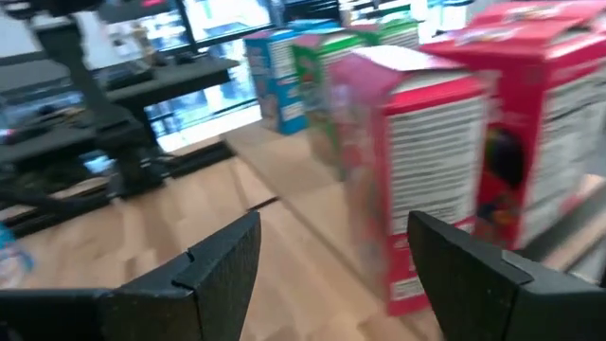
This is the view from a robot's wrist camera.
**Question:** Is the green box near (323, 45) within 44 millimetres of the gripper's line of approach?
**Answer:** No

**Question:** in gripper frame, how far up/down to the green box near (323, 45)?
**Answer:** 63 millimetres up

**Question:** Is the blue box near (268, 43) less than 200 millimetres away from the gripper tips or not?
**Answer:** No

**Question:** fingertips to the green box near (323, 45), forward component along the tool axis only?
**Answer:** 154 millimetres

